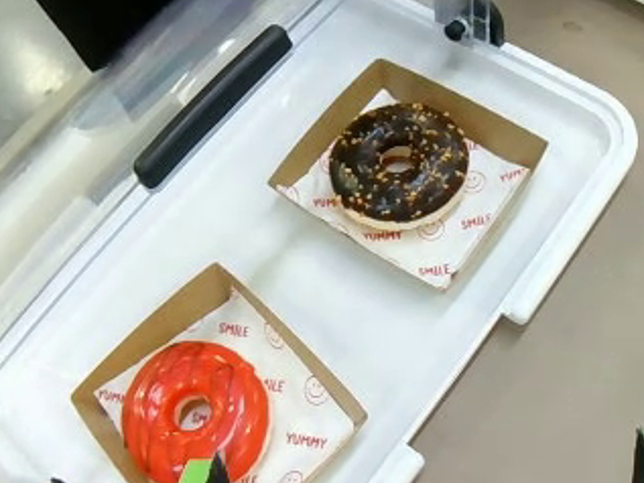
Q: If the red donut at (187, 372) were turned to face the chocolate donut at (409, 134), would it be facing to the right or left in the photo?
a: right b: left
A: a: right
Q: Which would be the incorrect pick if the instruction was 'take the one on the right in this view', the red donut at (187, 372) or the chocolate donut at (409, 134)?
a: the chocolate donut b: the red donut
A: b: the red donut
